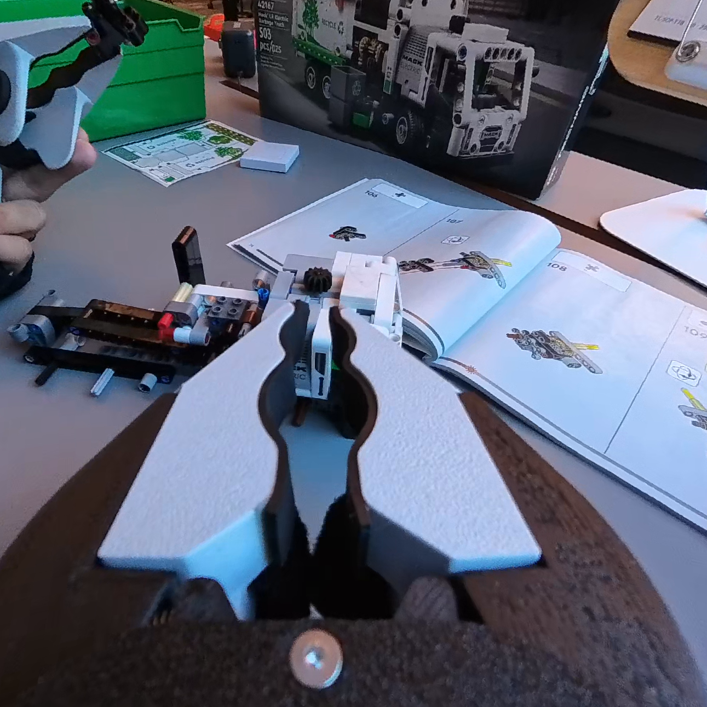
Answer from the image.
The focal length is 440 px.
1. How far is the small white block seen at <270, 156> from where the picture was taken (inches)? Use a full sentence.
In this image, the depth of the small white block seen at <270, 156> is roughly 17.4 in.
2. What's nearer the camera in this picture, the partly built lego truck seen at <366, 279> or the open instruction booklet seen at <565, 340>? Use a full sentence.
Looking at the partly built lego truck seen at <366, 279> and the open instruction booklet seen at <565, 340>, the camera sits closer to the partly built lego truck.
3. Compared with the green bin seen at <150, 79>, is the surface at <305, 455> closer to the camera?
Yes
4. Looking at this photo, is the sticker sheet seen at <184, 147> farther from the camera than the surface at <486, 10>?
Yes
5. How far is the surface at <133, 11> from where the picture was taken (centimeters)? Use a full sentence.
The camera is separated from the surface at <133, 11> by 22.6 cm.
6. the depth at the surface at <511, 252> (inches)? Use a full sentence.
From the lens, the surface at <511, 252> is about 12.6 in away.
